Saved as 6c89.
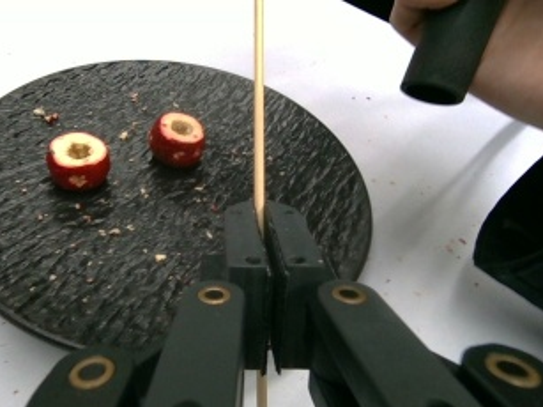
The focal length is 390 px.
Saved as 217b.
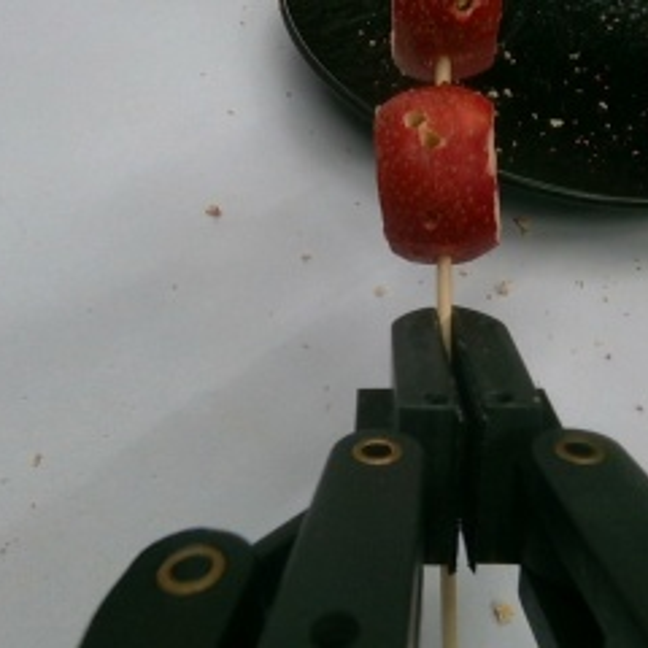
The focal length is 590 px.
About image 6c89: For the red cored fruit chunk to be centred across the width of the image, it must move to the right.
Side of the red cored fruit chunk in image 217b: right.
